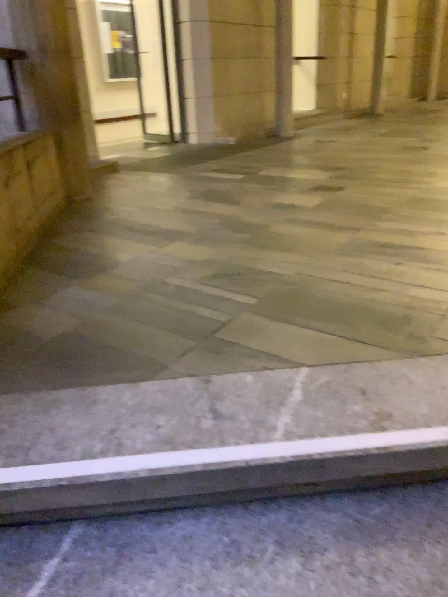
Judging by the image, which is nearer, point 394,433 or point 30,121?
point 394,433

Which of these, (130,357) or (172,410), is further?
(130,357)

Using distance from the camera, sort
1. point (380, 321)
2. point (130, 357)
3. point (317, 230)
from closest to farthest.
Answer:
point (130, 357), point (380, 321), point (317, 230)

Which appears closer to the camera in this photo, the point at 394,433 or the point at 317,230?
the point at 394,433

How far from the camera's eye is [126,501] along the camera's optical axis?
44.2 inches

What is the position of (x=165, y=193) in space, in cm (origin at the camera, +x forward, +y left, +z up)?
(350, 40, 69)

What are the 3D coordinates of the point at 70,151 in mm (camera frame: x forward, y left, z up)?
(3312, 1013, 930)

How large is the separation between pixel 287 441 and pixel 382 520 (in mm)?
272

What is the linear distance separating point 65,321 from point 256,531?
3.28 ft

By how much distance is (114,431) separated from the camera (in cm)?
121

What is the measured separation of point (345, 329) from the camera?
1.61 meters

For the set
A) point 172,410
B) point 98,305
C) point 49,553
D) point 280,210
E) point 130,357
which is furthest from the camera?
point 280,210

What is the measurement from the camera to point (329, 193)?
11.0 feet

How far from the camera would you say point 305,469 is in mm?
1124

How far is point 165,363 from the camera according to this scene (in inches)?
58.4

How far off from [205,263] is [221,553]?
1348 millimetres

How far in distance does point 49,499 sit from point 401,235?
2.02 meters

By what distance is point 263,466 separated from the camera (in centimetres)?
110

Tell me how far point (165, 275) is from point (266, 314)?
57 centimetres

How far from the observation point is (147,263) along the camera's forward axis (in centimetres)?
226

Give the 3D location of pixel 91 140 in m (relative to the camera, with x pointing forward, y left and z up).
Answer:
(4.45, 1.17, 1.35)

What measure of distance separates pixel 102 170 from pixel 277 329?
10.1ft

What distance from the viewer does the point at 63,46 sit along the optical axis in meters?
3.18
